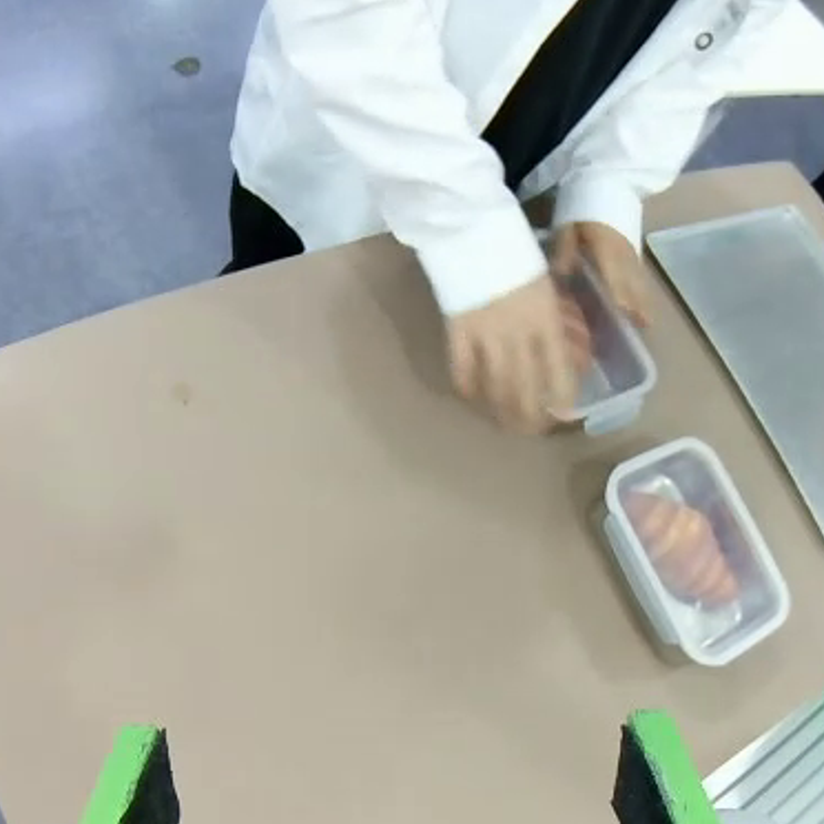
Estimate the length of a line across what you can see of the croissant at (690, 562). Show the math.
True size ≈ 11.5 cm
Edge pixels: (656, 495), (713, 605)
Apparent size = √((713 − 656)² + (605 − 495)²) = 124 px
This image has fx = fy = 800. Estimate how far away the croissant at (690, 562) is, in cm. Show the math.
Distance from the camera = focal length × true size / apparent size = 800 × 11.5 / 124 = 74.2 cm
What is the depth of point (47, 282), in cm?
160.1
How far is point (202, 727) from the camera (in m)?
0.571
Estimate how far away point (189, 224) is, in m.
1.732
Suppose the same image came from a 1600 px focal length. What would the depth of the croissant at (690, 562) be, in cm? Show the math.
Distance from the camera = focal length × true size / apparent size = 1600 × 11.5 / 124 = 148.4 cm
